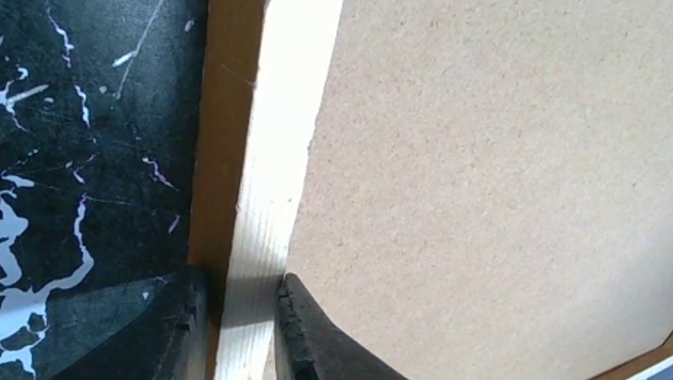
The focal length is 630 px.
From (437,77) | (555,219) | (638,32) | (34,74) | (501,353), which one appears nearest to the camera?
(34,74)

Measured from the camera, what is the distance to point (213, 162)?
0.416 ft

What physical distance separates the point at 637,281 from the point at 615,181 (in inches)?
3.81

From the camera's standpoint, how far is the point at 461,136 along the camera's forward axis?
0.555ft

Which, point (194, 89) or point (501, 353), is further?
point (501, 353)

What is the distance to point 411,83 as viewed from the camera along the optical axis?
0.486 feet

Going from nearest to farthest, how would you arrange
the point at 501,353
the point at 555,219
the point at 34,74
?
the point at 34,74 < the point at 555,219 < the point at 501,353

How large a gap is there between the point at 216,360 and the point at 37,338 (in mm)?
42

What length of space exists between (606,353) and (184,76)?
31.0 centimetres

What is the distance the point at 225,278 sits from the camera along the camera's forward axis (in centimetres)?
13.5

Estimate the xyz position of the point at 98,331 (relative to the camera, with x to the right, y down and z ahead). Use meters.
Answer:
(-0.058, 0.035, 0.147)

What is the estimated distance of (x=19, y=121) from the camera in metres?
0.105

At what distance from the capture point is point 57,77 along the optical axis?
0.344ft

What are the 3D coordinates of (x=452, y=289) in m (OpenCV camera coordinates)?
(0.037, 0.033, 0.214)

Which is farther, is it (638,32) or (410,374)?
(410,374)

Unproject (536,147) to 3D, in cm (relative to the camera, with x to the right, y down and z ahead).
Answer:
(5.7, -1.2, 19.0)

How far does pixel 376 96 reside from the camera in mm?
144

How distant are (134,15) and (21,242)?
0.052m

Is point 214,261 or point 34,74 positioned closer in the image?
point 34,74

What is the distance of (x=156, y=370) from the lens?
8.2 cm

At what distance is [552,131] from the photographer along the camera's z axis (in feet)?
0.625

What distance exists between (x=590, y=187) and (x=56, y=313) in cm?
17.3

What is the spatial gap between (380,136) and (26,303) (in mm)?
89
